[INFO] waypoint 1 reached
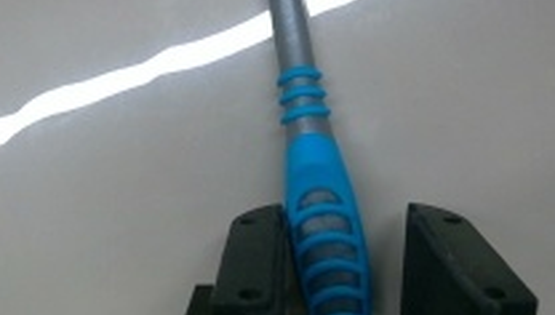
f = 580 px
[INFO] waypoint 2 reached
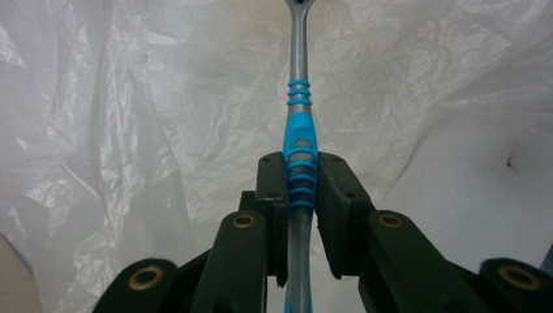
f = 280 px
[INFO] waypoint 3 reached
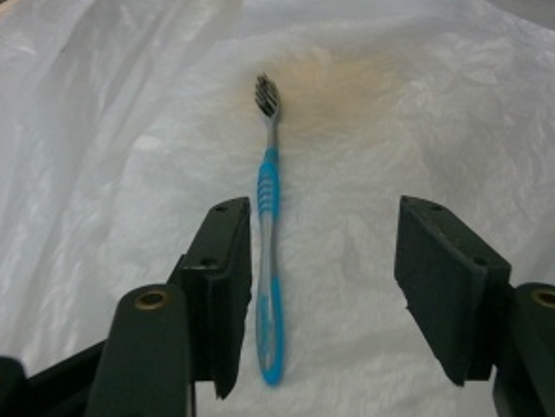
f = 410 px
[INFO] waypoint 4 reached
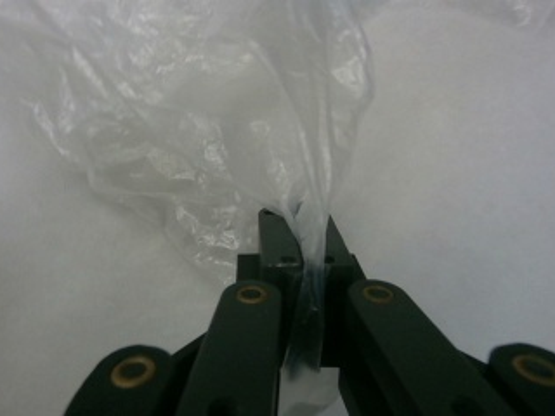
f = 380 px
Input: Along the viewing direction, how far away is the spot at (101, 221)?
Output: 4.3 in
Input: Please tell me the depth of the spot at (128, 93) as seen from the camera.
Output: 4.2 in
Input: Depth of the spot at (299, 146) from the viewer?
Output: 4.3 in
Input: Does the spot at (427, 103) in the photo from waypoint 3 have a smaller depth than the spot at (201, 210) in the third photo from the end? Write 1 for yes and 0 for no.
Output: 0
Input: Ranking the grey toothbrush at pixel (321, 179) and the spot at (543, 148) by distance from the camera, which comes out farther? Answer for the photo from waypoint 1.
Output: the spot at (543, 148)
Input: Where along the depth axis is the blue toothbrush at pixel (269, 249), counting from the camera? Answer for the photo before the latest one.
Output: 8.5 in
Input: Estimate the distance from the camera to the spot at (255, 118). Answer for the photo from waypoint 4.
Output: 4.4 in
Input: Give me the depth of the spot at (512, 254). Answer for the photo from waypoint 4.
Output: 4.9 in
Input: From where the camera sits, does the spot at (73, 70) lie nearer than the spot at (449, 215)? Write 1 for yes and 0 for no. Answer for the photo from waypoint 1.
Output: 0
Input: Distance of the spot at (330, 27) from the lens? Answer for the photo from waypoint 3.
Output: 11.8 in
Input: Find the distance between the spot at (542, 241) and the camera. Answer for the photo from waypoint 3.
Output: 8.1 in
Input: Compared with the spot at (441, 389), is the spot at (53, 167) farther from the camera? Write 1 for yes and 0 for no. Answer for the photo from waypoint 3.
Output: 1
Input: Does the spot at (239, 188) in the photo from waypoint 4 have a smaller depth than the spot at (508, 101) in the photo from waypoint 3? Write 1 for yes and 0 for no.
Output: 1
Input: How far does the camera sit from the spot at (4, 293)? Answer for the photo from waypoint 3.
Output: 8.7 in
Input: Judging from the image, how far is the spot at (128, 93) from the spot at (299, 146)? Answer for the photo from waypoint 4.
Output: 2.0 in
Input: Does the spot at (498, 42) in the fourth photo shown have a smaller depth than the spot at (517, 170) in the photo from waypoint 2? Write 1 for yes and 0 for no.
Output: 1
